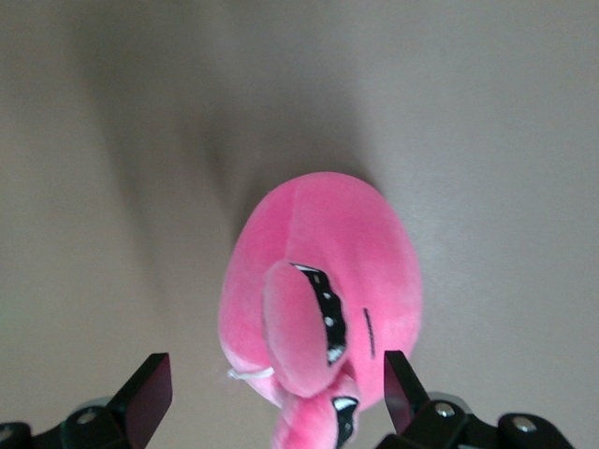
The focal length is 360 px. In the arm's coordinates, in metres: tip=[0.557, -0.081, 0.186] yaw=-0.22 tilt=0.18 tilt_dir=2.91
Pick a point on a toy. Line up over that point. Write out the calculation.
Toy: at (323, 290)
Where the gripper would land: (278, 357)
Offset right in the image ≈ 0.017 m
Offset up in the image ≈ 0.023 m
Image right, in the arm's axes = (cos(yaw), sin(yaw)) = (cos(-0.22), sin(-0.22)) = (0.976, -0.218)
Image up, in the arm's axes = (-sin(yaw), cos(yaw)) = (0.218, 0.976)
Move = offset right * image right + offset up * image up = 0.017 * (0.976, -0.218) + 0.023 * (0.218, 0.976) = (0.022, 0.019) m
Target = tip + move = (0.557, -0.081) + (0.022, 0.019) = (0.579, -0.062) m
Length of the move = sqrt(0.022^2 + 0.019^2) = 0.029 m
Lined up before the move (within 0.02 m)? 0.029 >= 0.02, so no
